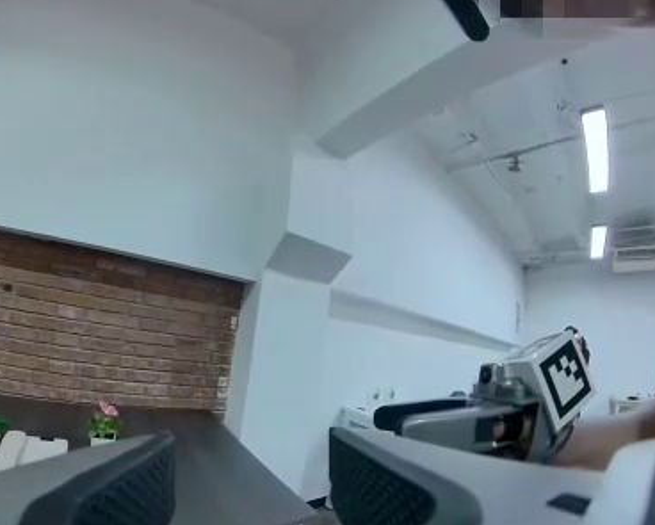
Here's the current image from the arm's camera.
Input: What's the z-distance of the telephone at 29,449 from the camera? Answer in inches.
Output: ~10.6 in
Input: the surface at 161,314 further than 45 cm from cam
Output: yes
